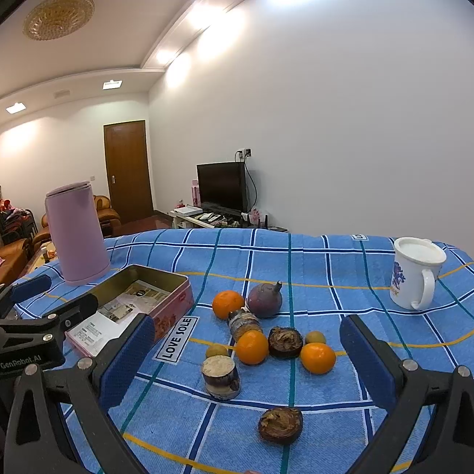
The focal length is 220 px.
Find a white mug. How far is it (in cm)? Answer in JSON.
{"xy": [419, 260], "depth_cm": 25.5}
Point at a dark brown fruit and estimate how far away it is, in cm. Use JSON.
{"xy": [279, 425], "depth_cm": 14.8}
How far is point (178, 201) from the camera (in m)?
3.280
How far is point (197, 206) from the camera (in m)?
2.590
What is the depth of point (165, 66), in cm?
261.9
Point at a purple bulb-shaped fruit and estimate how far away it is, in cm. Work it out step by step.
Location: (265, 300)
Edge pixels: (247, 299), (282, 299)
Apparent size = 282 - 247 = 35 px
Physical size: about 4.9 cm
Depth = focal length * physical size / apparent size = 220 * 4.9 / 35 = 30.8 cm
